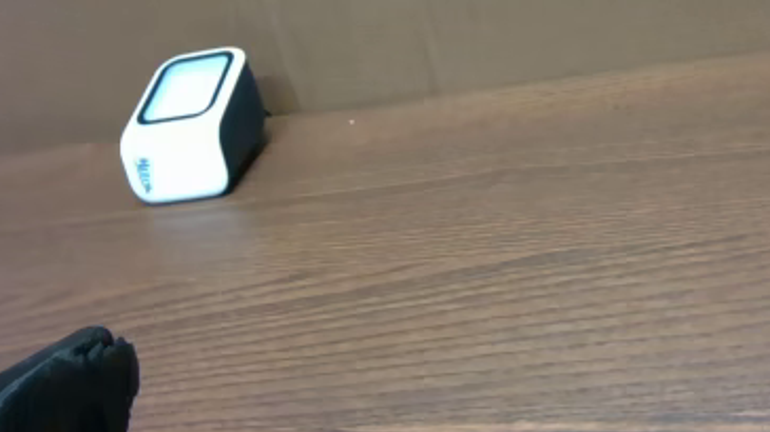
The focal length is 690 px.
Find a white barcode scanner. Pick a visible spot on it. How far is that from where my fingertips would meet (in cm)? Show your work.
Where the fingertips would meet: at (484, 366), depth ~ 9.5 cm
White barcode scanner: at (193, 138), depth ~ 54.3 cm
Forward = object depth - fingertip depth = 54.3 - 9.5 = 44.8 cm
Right of the fingertips ~ -23.2 cm
Down from the fingertips ~ -1.7 cm
Distance = sqrt(forward**2 + right**2 + down**2) = sqrt(44.8**2 + (-23.2)**2 + (-1.7)**2) = 50.5 cm
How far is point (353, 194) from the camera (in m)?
0.52
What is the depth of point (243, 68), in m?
0.60
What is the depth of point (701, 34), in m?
0.60
